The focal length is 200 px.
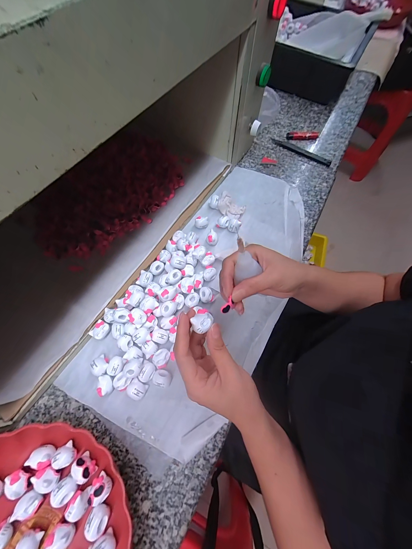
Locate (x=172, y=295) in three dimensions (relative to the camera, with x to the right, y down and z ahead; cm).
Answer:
(-5.0, 3.2, 30.1)

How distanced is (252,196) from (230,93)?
17.7 cm

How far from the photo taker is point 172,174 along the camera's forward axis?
1.377 ft

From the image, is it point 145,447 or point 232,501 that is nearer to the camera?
point 145,447

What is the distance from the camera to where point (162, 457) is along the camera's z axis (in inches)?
10.06

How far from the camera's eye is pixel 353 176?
6.871 ft

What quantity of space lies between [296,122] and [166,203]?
49.5 centimetres

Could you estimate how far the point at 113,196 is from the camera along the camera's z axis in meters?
0.389

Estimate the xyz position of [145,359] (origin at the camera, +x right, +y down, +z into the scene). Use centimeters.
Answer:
(-8.6, 12.1, 28.6)

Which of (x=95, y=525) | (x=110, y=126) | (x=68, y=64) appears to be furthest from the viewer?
(x=95, y=525)

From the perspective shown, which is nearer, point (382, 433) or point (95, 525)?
point (382, 433)

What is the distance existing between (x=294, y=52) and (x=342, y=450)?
2.821ft

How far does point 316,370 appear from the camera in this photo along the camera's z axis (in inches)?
9.85

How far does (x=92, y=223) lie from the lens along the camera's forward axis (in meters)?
0.360

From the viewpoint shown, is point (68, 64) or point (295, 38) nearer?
point (68, 64)

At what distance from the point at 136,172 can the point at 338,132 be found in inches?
23.34

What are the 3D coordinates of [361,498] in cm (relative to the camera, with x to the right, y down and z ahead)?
(12.8, 18.4, 16.6)

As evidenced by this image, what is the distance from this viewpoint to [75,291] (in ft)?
1.056

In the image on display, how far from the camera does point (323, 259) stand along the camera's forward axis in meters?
1.387

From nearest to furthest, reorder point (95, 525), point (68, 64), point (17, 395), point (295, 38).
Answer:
1. point (68, 64)
2. point (95, 525)
3. point (17, 395)
4. point (295, 38)

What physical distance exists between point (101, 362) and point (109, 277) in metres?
0.128

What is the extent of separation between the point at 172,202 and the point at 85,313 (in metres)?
0.250

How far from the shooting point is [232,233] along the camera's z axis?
1.277 ft
